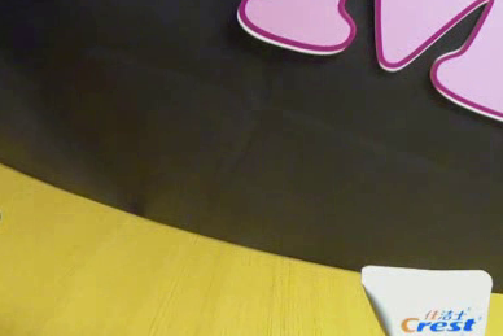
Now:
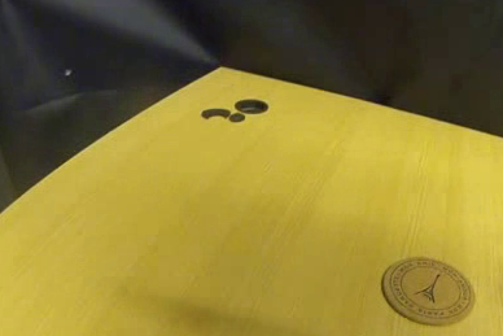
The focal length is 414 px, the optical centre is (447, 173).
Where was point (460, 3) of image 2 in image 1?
[199, 87]
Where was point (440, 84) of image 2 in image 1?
[187, 196]
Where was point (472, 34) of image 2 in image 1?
[217, 130]
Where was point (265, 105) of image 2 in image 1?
out of view
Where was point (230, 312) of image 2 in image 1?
out of view
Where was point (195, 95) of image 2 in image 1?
out of view
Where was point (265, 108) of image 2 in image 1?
out of view
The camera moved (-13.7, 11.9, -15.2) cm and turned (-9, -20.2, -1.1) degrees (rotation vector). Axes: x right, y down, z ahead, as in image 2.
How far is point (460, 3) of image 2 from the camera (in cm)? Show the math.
Same point in image 1: (199, 87)
Lens distortion: too large to triangulate
Depth by eye ≈ 57.2 cm
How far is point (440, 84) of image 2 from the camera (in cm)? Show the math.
Same point in image 1: (187, 196)
Lens distortion: too large to triangulate
Depth by eye ≈ 67.4 cm
